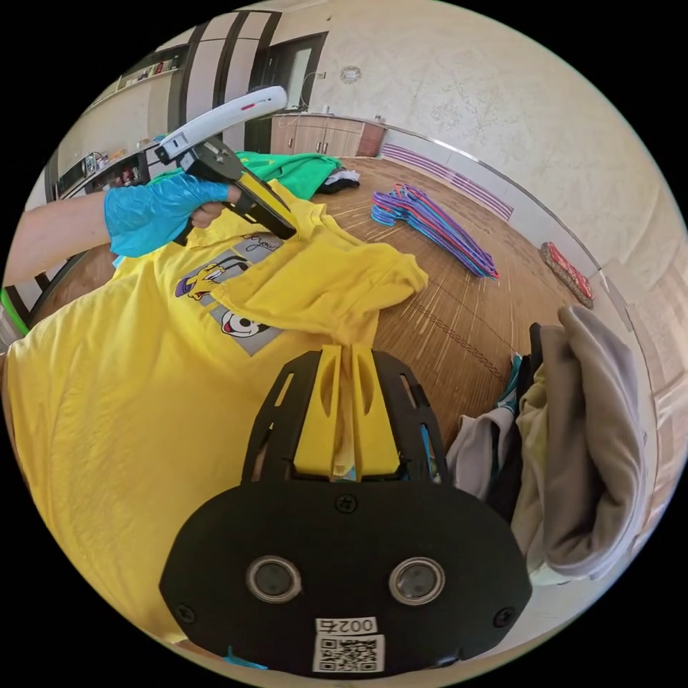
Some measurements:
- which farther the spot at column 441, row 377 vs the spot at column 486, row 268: the spot at column 486, row 268
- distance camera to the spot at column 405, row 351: 24 cm
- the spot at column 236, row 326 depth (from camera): 20 cm
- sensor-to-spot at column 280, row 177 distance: 37 cm
